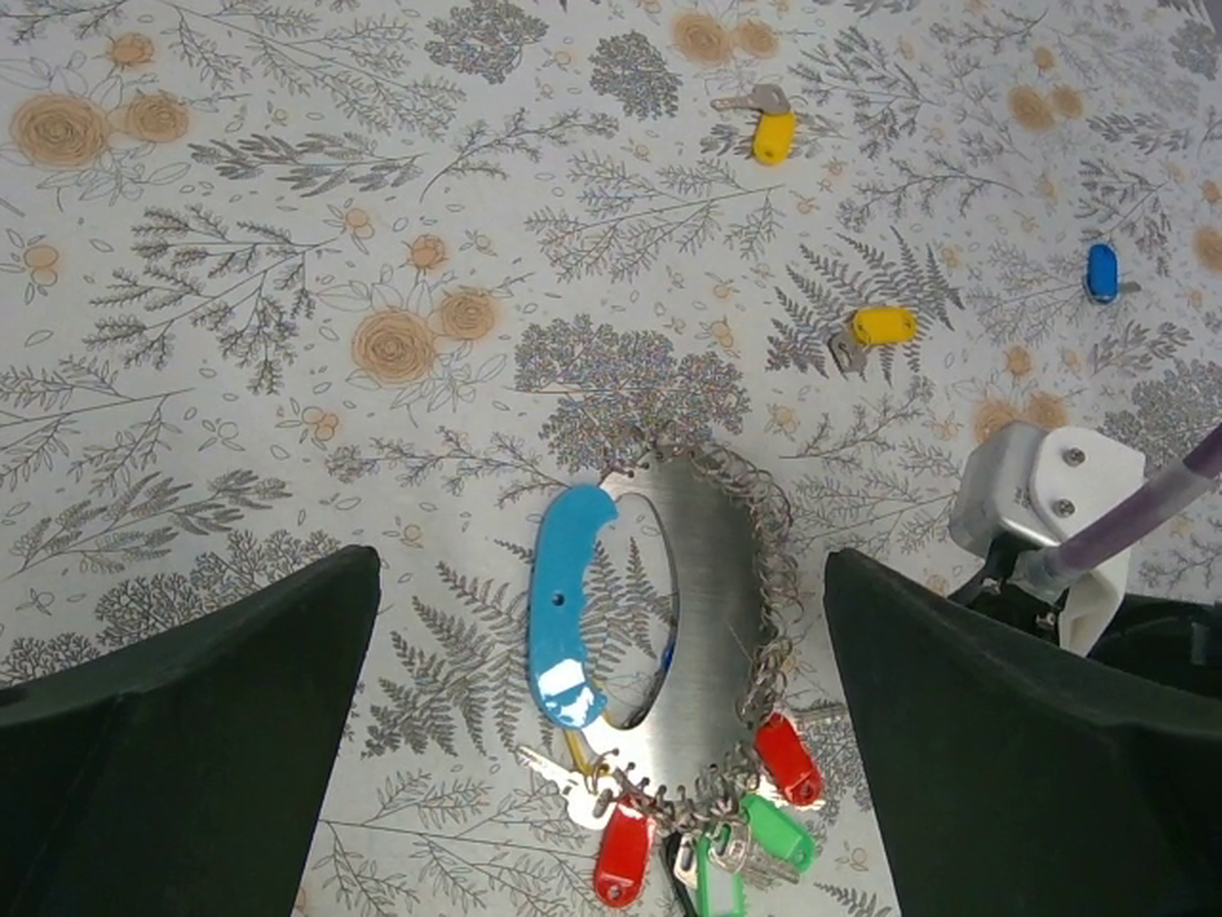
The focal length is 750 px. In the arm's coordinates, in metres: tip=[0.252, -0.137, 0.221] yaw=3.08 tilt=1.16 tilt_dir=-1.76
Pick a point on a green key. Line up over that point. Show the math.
Green key: at (778, 831)
Going straight down, the gripper lands at: (478, 624)
Gap right in the picture ~ 0.147 m
Gap up in the picture ~ -0.097 m
Picture right, in the arm's axes = (cos(yaw), sin(yaw)) = (cos(3.08), sin(3.08)) = (-0.998, 0.062)
Picture up, in the arm's axes = (-sin(yaw), cos(yaw)) = (-0.062, -0.998)
Move = gap right * picture right + gap up * picture up = 0.147 * (-0.998, 0.062) + (-0.097) * (-0.062, -0.998) = (-0.141, 0.106) m
Target = tip + move = (0.252, -0.137) + (-0.141, 0.106) = (0.111, -0.031) m
Length of the move = sqrt((-0.141)**2 + 0.106**2) = 0.176 m
Lined up before the move (within 0.02 m)? 0.176 >= 0.02, so no
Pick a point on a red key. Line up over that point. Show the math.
Red key: at (778, 744)
Going straight down, the gripper lands at: (478, 624)
Gap right in the picture ~ 0.149 m
Gap up in the picture ~ -0.056 m
Picture right, in the arm's axes = (cos(yaw), sin(yaw)) = (cos(3.08), sin(3.08)) = (-0.998, 0.062)
Picture up, in the arm's axes = (-sin(yaw), cos(yaw)) = (-0.062, -0.998)
Move = gap right * picture right + gap up * picture up = 0.149 * (-0.998, 0.062) + (-0.056) * (-0.062, -0.998) = (-0.145, 0.065) m
Target = tip + move = (0.252, -0.137) + (-0.145, 0.065) = (0.107, -0.072) m
Length of the move = sqrt((-0.145)**2 + 0.065**2) = 0.159 m
Lined up before the move (within 0.02 m)? 0.159 >= 0.02, so no
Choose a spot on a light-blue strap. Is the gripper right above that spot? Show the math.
Light-blue strap: at (566, 696)
Going straight down, the gripper lands at: (478, 624)
Gap right in the picture ~ 0.041 m
Gap up in the picture ~ -0.033 m
Picture right, in the arm's axes = (cos(yaw), sin(yaw)) = (cos(3.08), sin(3.08)) = (-0.998, 0.062)
Picture up, in the arm's axes = (-sin(yaw), cos(yaw)) = (-0.062, -0.998)
Move = gap right * picture right + gap up * picture up = 0.041 * (-0.998, 0.062) + (-0.033) * (-0.062, -0.998) = (-0.039, 0.035) m
Target = tip + move = (0.252, -0.137) + (-0.039, 0.035) = (0.213, -0.102) m
Length of the move = sqrt((-0.039)**2 + 0.035**2) = 0.052 m
Lined up (within 0.02 m)? 0.052 >= 0.02, so no
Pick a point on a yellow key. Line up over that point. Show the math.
Yellow key: at (881, 323)
Going straight down, the gripper lands at: (478, 624)
Gap right in the picture ~ 0.230 m
Gap up in the picture ~ 0.180 m
Picture right, in the arm's axes = (cos(yaw), sin(yaw)) = (cos(3.08), sin(3.08)) = (-0.998, 0.062)
Picture up, in the arm's axes = (-sin(yaw), cos(yaw)) = (-0.062, -0.998)
Move = gap right * picture right + gap up * picture up = 0.230 * (-0.998, 0.062) + 0.180 * (-0.062, -0.998) = (-0.241, -0.165) m
Target = tip + move = (0.252, -0.137) + (-0.241, -0.165) = (0.011, -0.302) m
Length of the move = sqrt((-0.241)**2 + (-0.165)**2) = 0.292 m
Lined up before the move (within 0.02 m)? 0.292 >= 0.02, so no
